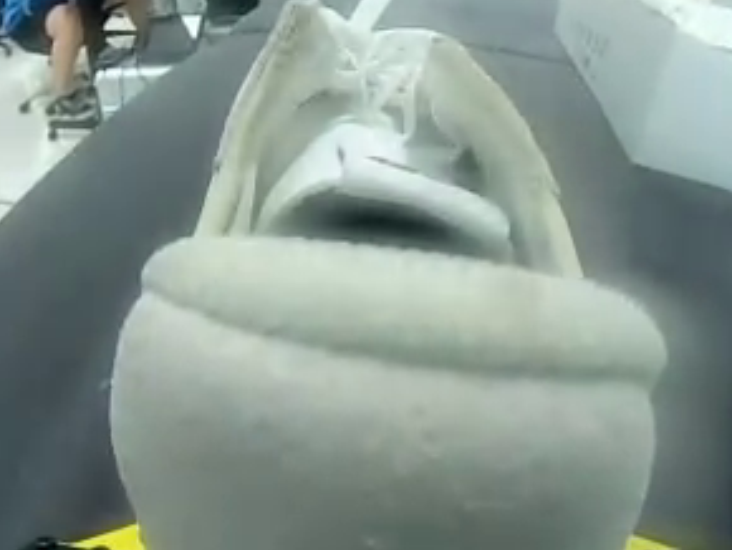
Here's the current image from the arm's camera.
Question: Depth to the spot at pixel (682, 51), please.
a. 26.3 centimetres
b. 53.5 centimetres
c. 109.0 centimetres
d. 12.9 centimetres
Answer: a

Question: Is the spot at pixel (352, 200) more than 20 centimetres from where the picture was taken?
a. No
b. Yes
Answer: a

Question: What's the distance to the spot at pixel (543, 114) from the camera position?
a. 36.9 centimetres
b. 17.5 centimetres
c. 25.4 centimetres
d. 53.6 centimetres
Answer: a

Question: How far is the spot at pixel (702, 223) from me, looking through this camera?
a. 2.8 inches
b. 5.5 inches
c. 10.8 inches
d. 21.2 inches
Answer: c

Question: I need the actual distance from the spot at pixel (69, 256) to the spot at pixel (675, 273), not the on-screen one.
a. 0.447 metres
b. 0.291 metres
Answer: b

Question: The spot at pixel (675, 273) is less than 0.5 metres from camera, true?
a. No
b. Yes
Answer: b

